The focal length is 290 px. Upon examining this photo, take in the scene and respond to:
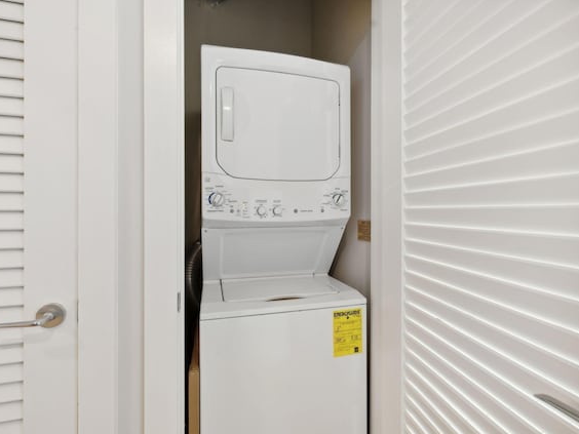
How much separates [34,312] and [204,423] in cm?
66

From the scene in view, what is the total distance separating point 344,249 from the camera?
1630 mm

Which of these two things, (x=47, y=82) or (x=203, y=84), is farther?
(x=203, y=84)

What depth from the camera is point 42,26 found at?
756 millimetres

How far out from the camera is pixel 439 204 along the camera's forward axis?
0.86 metres

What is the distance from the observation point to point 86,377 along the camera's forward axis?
79 centimetres

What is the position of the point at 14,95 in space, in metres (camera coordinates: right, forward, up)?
(-0.74, 0.75, 0.32)

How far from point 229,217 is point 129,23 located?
704mm

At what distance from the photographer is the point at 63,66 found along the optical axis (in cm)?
77

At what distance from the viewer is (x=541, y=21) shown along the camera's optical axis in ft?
1.96

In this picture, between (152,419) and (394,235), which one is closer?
(152,419)

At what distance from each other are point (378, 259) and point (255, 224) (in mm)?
537

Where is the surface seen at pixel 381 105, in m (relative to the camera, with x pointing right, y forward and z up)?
(0.37, 1.16, 0.45)

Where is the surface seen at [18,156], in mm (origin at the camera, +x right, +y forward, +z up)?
(-736, 758, 165)

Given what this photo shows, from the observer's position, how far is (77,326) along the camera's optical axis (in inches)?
31.1

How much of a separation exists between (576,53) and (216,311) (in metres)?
1.15

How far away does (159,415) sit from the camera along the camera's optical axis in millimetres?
843

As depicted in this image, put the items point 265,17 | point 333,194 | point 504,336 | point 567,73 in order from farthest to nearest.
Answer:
point 265,17 > point 333,194 > point 504,336 > point 567,73

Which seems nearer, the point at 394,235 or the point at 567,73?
the point at 567,73

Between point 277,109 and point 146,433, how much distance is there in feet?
4.05

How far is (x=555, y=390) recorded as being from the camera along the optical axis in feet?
1.88

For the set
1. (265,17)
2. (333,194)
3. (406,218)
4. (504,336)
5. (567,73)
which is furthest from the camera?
(265,17)

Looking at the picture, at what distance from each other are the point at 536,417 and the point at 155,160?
1105 mm
